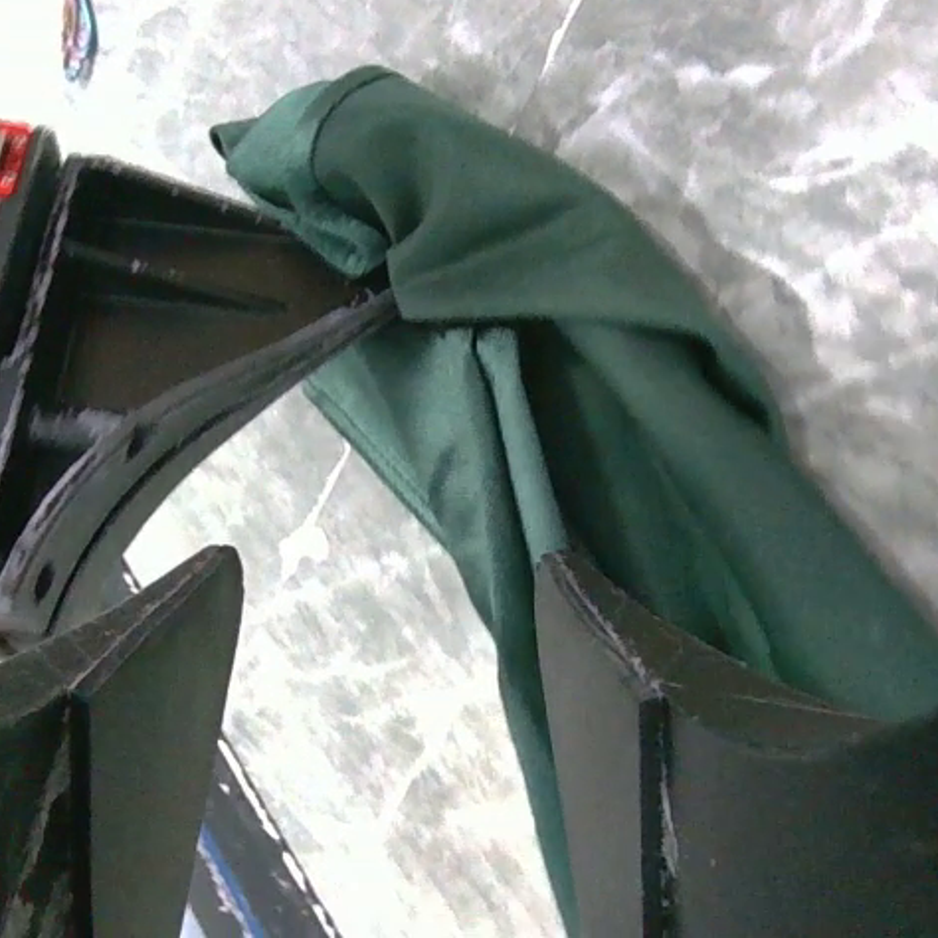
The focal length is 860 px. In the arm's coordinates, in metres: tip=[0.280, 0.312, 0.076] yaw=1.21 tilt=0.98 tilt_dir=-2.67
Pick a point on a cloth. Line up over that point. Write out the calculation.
Cloth: pixel (555, 408)
Going straight down, the gripper lands at: (564, 506)
Offset right in the picture ≈ -0.008 m
Offset up in the picture ≈ 0.019 m
Picture right, in the arm's axes = (cos(yaw), sin(yaw)) = (cos(1.21), sin(1.21)) = (0.353, 0.936)
Picture up, in the arm's axes = (-sin(yaw), cos(yaw)) = (-0.936, 0.353)
Move = offset right * picture right + offset up * picture up = -0.008 * (0.353, 0.936) + 0.019 * (-0.936, 0.353) = (-0.021, -0.001) m
New position = tip + move = (0.280, 0.312) + (-0.021, -0.001) = (0.259, 0.311) m
Length of the move = sqrt((-0.021)^2 + (-0.001)^2) = 0.021 m
Lined up already (within 0.02 m)? 0.021 >= 0.02, so no
